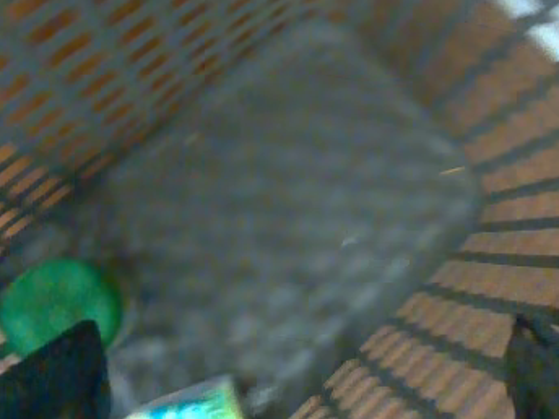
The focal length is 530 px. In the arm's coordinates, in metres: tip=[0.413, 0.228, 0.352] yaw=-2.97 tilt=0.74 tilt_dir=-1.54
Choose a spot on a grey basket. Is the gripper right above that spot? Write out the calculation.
Grey basket: at (10, 44)
Going straight down, the gripper lands at: (251, 317)
Offset right in the picture ≈ -0.116 m
Offset up in the picture ≈ 0.116 m
Picture right, in the arm's axes = (cos(yaw), sin(yaw)) = (cos(-2.97), sin(-2.97)) = (-0.985, -0.171)
Picture up, in the arm's axes = (-sin(yaw), cos(yaw)) = (0.171, -0.985)
Move = offset right × picture right + offset up × picture up = -0.116 × (-0.985, -0.171) + 0.116 × (0.171, -0.985) = (0.134, -0.094) m
New position = tip + move = (0.413, 0.228) + (0.134, -0.094) = (0.547, 0.134) m
Length of the move = √(0.134² + (-0.094)²) = 0.164 m
Lined up (within 0.02 m)? 0.164 ≥ 0.02, so no
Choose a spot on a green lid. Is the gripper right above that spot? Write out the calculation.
Green lid: at (60, 294)
Going straight down, the gripper lands at: (251, 317)
Offset right in the picture ≈ -0.118 m
Offset up in the picture ≈ 0.012 m
Picture right, in the arm's axes = (cos(yaw), sin(yaw)) = (cos(-2.97), sin(-2.97)) = (-0.985, -0.171)
Picture up, in the arm's axes = (-sin(yaw), cos(yaw)) = (0.171, -0.985)
Move = offset right × picture right + offset up × picture up = -0.118 × (-0.985, -0.171) + 0.012 × (0.171, -0.985) = (0.118, 0.008) m
New position = tip + move = (0.413, 0.228) + (0.118, 0.008) = (0.531, 0.236) m
Length of the move = √(0.118² + 0.008²) = 0.118 m
Lined up (within 0.02 m)? 0.118 ≥ 0.02, so no
